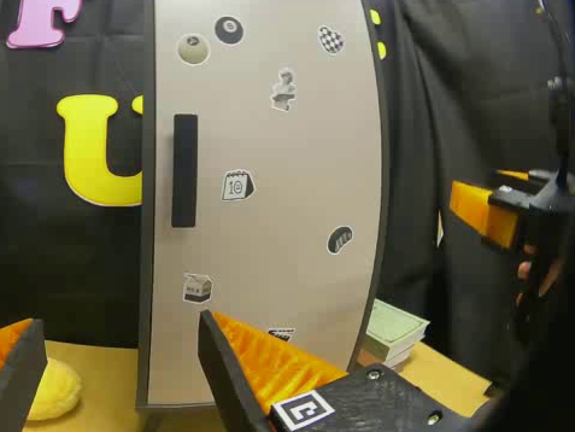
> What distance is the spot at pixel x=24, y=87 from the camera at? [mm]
~770 millimetres
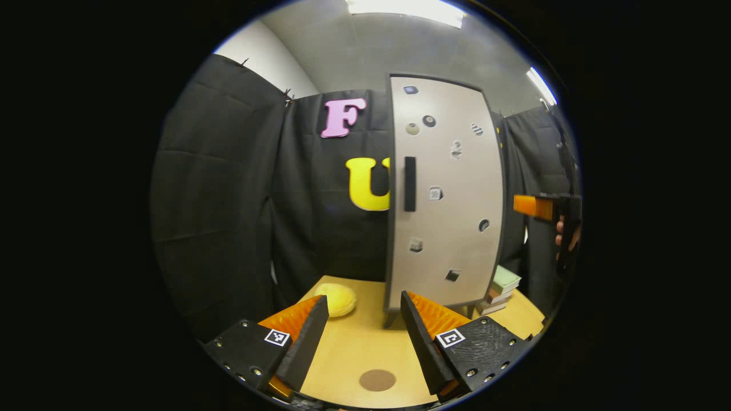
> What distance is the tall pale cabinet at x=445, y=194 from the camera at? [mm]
~478 millimetres
